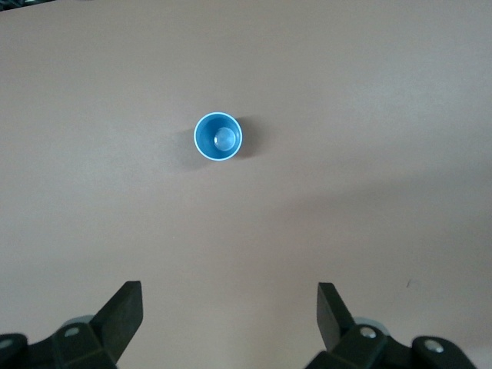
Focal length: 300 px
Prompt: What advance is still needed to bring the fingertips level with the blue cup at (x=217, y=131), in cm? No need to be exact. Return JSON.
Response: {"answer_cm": 43}

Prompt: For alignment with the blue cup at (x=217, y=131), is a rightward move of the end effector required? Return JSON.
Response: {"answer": false}

